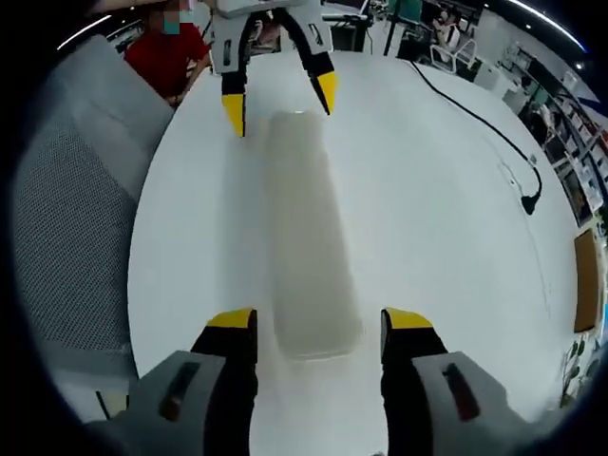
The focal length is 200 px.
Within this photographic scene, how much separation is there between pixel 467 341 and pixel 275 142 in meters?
0.308

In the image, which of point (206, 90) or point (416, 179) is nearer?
point (416, 179)

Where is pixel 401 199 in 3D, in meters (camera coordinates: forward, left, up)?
(0.195, -0.091, 0.025)

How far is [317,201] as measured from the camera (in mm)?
190

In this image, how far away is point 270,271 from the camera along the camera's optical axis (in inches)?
6.31

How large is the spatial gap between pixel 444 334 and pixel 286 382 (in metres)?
0.145

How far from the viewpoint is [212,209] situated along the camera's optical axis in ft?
0.600

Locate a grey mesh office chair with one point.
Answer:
[81,237]

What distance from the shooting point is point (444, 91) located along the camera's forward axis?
1.146 ft

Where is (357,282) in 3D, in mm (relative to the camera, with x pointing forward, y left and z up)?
(158, -36, -49)

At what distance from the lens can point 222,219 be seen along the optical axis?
178 mm

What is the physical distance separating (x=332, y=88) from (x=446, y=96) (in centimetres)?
34.9

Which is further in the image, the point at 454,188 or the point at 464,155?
the point at 464,155

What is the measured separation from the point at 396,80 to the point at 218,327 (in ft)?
1.641

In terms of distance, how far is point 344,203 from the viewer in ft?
0.623

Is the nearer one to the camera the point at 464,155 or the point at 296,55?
the point at 464,155

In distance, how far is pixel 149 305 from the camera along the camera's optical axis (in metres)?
0.136

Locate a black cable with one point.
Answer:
[480,119]

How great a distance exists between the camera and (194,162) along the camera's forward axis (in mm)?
210
